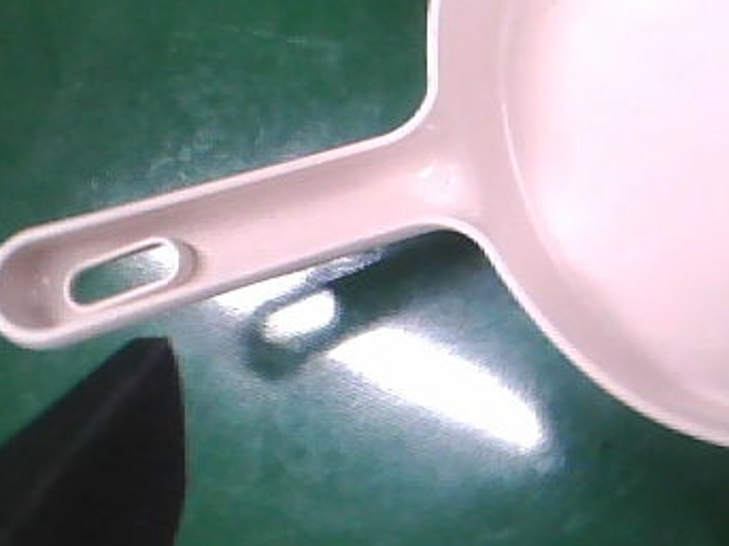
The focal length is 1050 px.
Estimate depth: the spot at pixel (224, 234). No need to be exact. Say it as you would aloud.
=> Twelve inches.
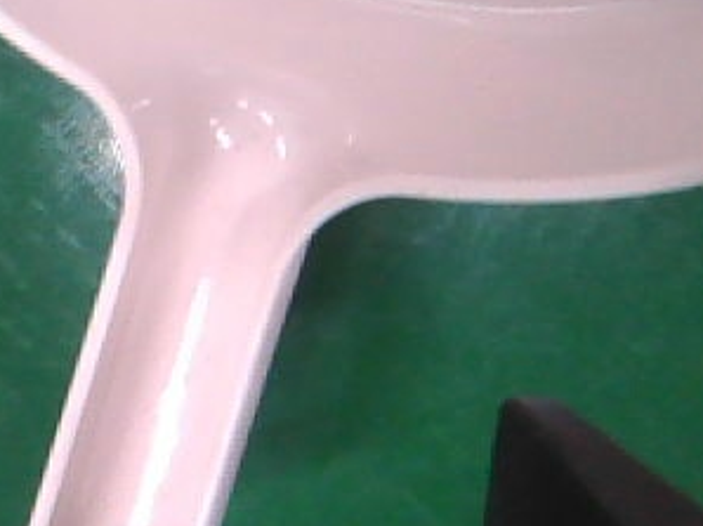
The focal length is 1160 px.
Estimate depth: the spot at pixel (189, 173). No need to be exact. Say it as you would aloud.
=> Seven inches.
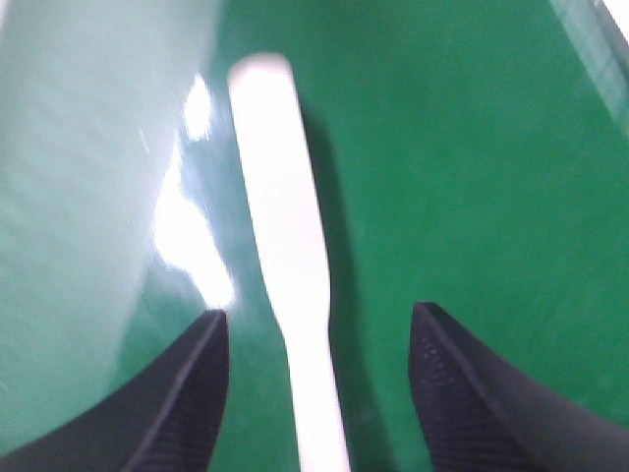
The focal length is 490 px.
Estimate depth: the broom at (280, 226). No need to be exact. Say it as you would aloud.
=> Eleven inches.
